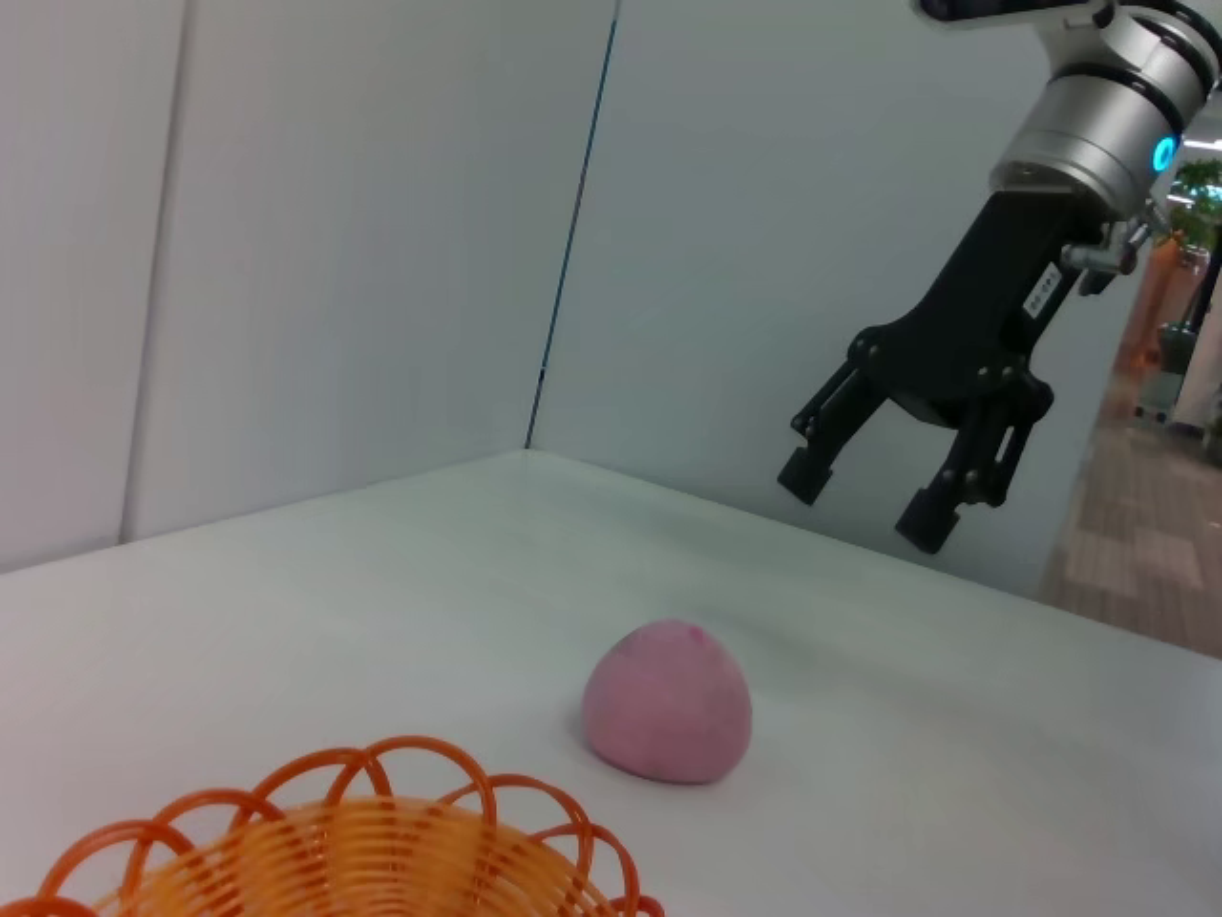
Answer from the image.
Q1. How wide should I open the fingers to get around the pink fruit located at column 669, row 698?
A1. 0.063 m

